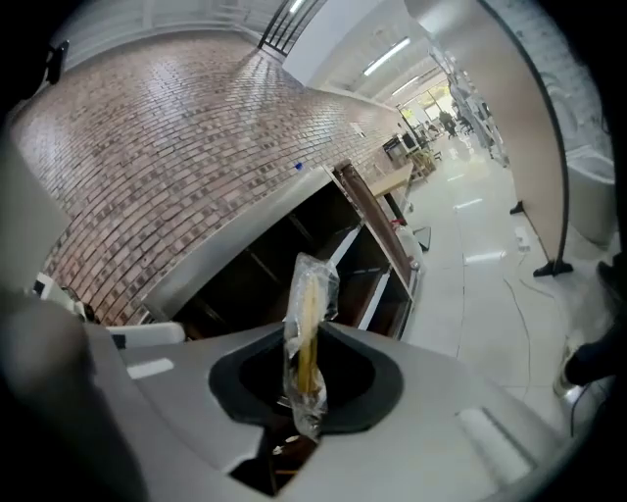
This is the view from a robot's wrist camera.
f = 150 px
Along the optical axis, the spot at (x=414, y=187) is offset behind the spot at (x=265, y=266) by 72.9 inches.
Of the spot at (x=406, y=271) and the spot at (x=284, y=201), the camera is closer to the spot at (x=284, y=201).
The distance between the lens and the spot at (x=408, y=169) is 44.6 inches.
